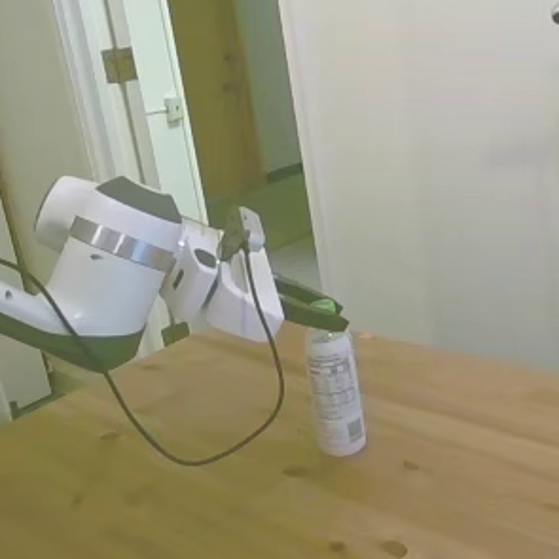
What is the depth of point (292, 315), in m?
0.839
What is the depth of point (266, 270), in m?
0.862
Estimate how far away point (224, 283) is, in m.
0.751
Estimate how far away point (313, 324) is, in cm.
85.5
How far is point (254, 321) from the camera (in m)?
0.755
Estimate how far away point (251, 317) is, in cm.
75.3
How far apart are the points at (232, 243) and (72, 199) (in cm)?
22.1
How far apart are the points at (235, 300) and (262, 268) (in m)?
0.119
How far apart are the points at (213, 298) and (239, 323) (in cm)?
3.7
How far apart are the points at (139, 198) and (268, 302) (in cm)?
17.9
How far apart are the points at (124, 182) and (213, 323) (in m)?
0.167
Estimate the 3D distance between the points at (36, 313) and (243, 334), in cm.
20.7
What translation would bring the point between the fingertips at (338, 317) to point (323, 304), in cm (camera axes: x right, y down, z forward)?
-1.8, -1.6, 0.3
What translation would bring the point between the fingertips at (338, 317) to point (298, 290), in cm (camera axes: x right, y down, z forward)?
-4.7, -3.3, -1.0
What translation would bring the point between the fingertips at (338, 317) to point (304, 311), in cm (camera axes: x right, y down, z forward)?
-3.7, -1.2, -4.6
